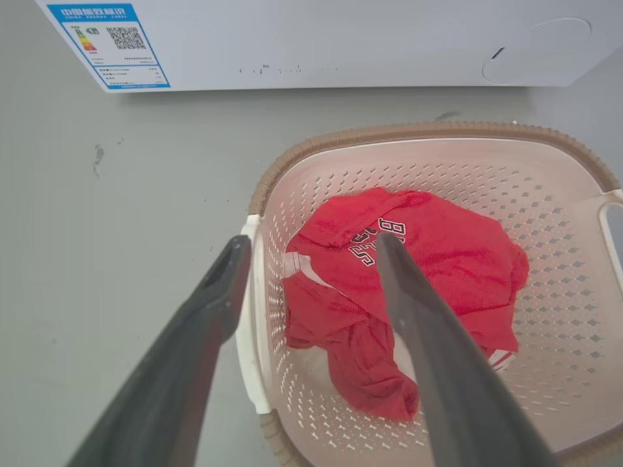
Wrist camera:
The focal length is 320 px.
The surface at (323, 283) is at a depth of 30.6 cm.
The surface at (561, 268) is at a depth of 29.4 cm.
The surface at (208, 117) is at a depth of 42.6 cm.
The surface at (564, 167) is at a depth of 27.3 cm.
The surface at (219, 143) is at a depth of 41.7 cm.
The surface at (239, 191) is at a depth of 40.2 cm.
